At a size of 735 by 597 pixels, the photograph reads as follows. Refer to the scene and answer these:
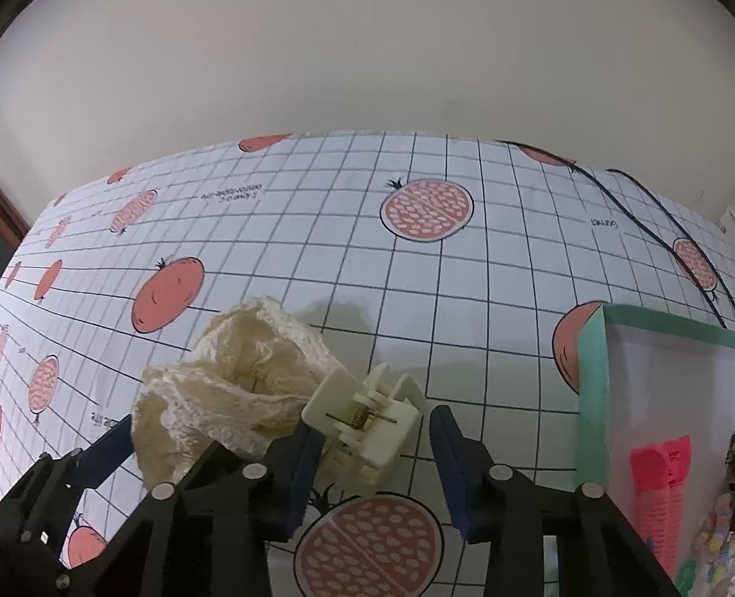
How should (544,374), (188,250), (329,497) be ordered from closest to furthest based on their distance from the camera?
(329,497), (544,374), (188,250)

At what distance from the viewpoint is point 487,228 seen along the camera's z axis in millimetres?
201

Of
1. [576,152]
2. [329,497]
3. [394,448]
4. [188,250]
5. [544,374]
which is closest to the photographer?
[394,448]

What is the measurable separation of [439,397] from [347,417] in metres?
0.06

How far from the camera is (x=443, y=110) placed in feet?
1.02

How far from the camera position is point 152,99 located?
12.45 inches

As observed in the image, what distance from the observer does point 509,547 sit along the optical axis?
0.04 metres

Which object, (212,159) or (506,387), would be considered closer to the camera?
(506,387)

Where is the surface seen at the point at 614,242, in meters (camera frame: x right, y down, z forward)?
(0.190, -0.049, 0.187)

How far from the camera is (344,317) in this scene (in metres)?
0.17

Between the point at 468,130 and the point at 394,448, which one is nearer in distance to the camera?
the point at 394,448

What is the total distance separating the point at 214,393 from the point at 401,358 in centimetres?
9.1

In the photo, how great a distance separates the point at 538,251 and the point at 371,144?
179 millimetres

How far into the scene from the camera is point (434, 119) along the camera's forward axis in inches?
12.69

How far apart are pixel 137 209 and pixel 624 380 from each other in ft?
1.51

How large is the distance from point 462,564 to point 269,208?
10.38 inches

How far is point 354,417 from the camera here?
0.343ft

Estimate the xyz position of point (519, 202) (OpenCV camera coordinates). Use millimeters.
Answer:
(114, -75, 214)

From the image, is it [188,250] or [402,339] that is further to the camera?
[188,250]

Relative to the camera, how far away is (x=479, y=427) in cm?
13.3

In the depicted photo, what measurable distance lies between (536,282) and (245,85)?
0.39 m

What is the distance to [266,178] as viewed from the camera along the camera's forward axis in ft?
0.86

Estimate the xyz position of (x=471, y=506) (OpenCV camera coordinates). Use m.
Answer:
(0.026, 0.051, 0.063)
